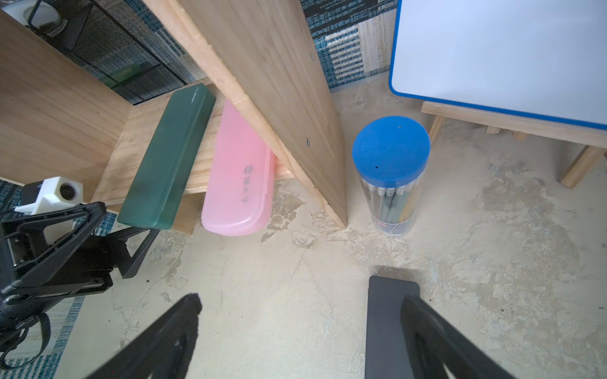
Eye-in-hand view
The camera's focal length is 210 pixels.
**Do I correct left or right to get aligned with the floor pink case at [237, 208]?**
left

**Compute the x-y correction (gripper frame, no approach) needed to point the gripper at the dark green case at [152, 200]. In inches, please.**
left: 7.1 inches; down: 1.6 inches

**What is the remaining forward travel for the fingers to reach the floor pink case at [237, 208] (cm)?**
11.2 centimetres

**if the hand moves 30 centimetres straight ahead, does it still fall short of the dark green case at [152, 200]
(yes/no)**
no

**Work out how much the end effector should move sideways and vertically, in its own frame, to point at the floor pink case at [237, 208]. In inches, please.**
left: 2.4 inches; down: 0.8 inches

